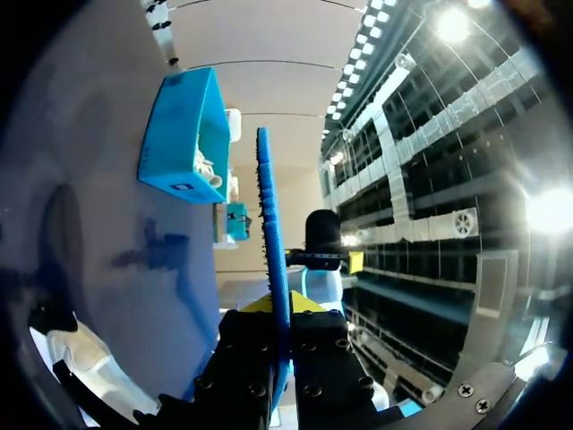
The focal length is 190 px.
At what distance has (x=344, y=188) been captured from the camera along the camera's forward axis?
23.183 ft

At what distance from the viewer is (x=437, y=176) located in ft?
10.86

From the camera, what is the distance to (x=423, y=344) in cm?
323.0

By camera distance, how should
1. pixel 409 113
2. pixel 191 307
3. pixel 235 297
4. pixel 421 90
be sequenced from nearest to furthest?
pixel 191 307
pixel 235 297
pixel 421 90
pixel 409 113

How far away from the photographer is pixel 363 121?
211.79 inches

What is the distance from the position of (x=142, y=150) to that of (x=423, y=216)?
5.23 meters

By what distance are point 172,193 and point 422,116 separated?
5252 mm

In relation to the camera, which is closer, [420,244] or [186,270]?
[186,270]

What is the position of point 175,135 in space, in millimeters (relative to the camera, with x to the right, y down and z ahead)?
(-226, -172, 315)

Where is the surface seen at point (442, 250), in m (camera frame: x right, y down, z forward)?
(3.780, 0.742, 3.323)

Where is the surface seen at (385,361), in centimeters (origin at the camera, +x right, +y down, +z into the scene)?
(343.7, 485.5, 441.6)

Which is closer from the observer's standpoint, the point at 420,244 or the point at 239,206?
the point at 239,206

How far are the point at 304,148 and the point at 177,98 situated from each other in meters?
2.51

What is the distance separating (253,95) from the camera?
72.58 inches

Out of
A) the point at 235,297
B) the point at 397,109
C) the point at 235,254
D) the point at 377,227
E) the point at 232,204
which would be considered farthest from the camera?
the point at 377,227

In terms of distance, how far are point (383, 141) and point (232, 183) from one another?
4.78m

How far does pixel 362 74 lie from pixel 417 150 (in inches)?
110.46

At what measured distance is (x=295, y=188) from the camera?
270.8cm

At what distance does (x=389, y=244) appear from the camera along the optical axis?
521.3 centimetres

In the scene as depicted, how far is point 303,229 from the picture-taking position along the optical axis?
2515 millimetres

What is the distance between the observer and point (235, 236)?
175.2 centimetres

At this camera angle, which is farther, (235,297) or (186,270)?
(235,297)

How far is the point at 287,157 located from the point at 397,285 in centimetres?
495.9
